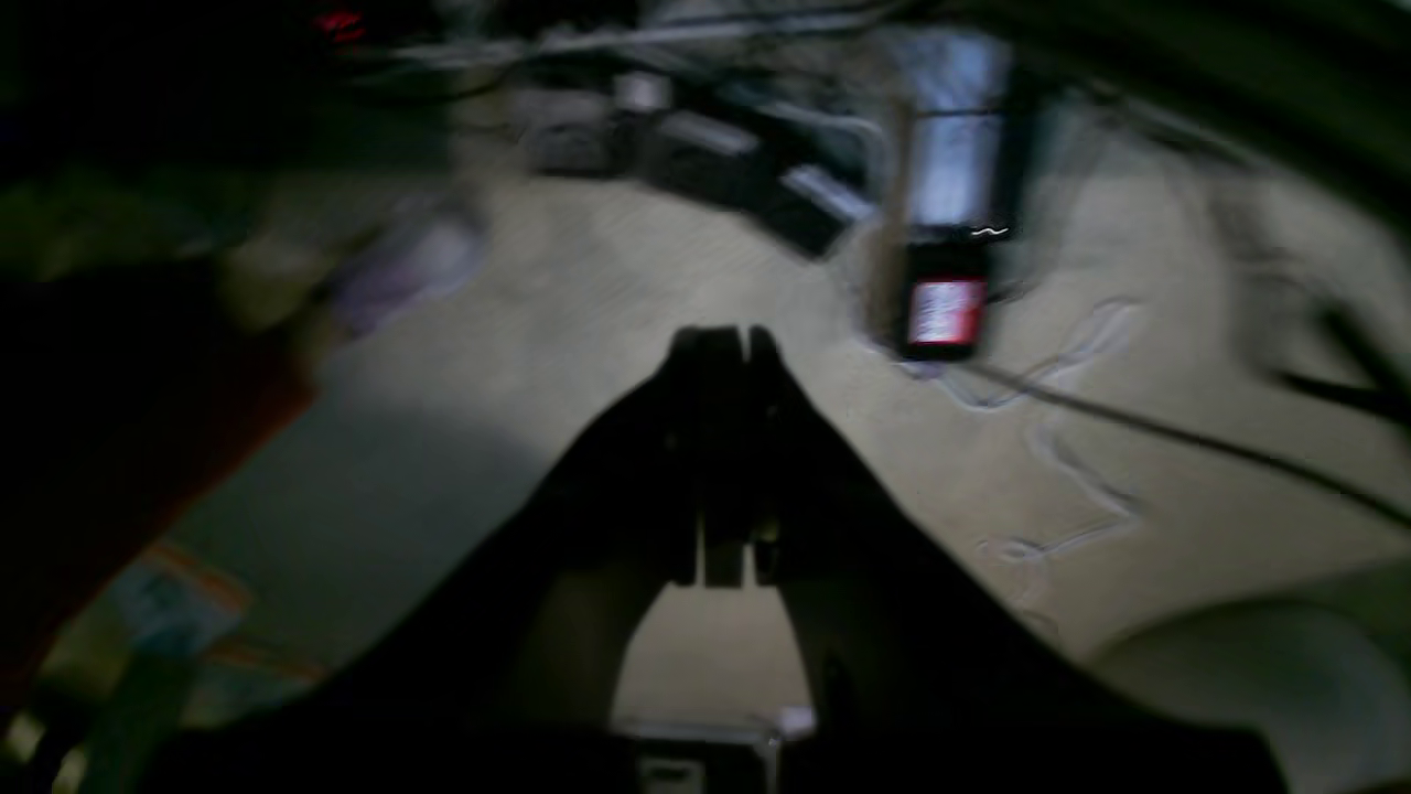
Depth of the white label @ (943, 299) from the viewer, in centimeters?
65
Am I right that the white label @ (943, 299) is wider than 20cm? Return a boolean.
False
